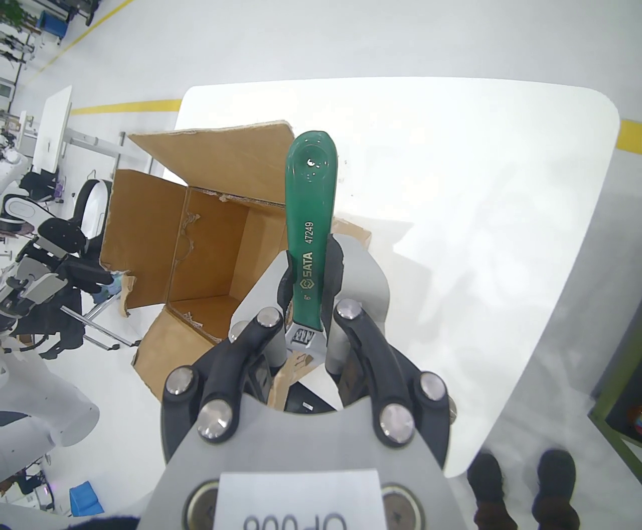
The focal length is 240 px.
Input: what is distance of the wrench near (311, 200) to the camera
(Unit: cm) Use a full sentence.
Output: The camera is separated from the wrench near (311, 200) by 10.0 cm.
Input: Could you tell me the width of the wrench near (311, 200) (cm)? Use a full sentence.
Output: Edge to edge, the wrench near (311, 200) spans 2.0 cm.
